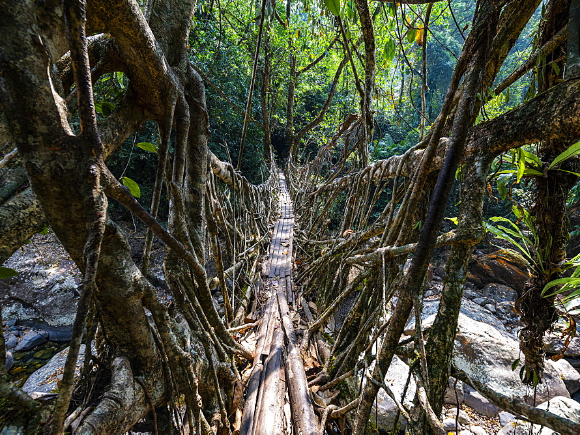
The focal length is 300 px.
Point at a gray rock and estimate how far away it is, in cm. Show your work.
Position in the image: (497, 362)
Opposite edges: (457, 335), (569, 397)
Apparent size = sqrt((569 - 457)**2 + (397 - 335)**2) = 128 px
Real size ~ 169.3 cm
Depth = focal length * real size / apparent size = 300 * 169.3 / 128 = 396.8 cm
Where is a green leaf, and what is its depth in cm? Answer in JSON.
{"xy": [574, 151], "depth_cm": 115.4}
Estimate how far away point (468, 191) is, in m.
1.208
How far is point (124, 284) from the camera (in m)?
1.121
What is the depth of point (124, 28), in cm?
112.9
